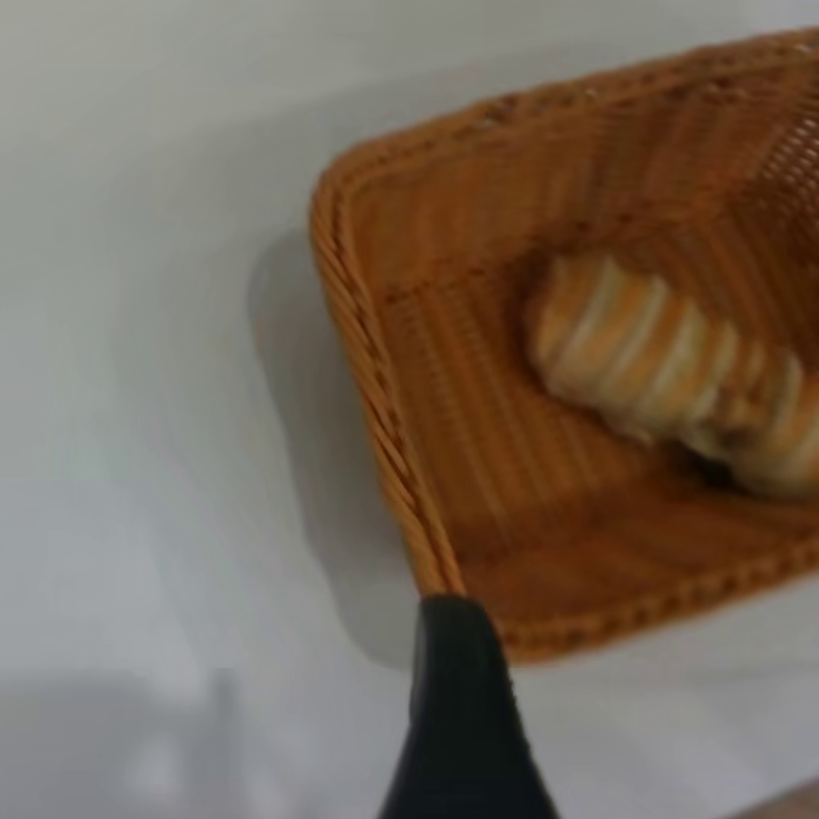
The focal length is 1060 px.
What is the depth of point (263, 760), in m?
0.42
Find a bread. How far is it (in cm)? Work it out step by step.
Position in the image: (661, 366)
Endpoints: (647, 443), (721, 313)
Apparent size = √((721 - 647)² + (443 - 313)²) = 150 px
Real size ≈ 6.1 cm
Depth = focal length · real size / apparent size = 1060 · 6.1 / 150 = 43.1 cm
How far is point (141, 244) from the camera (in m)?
0.46
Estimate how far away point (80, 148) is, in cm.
47.0
